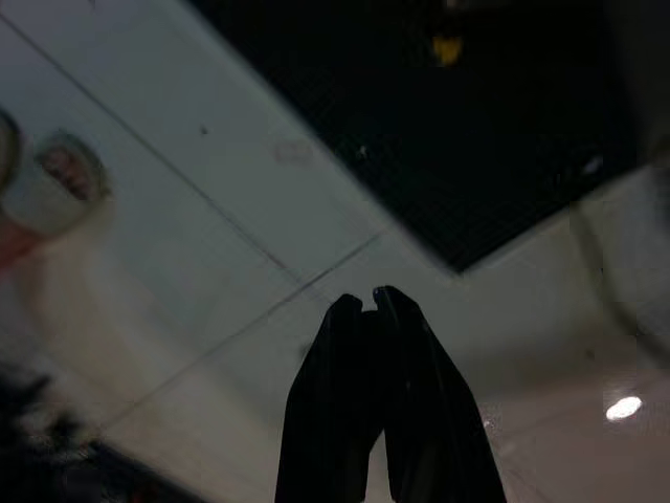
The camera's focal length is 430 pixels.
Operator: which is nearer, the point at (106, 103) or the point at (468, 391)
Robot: The point at (468, 391) is the nearer one.
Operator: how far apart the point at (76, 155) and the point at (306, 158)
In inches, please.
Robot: Roughly 12 in in a straight line.
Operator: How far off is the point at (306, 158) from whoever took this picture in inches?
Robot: I'd say 22 in.
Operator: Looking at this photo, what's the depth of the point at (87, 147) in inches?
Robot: About 22 in.
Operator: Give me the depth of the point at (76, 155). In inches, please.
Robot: About 22 in from the camera.
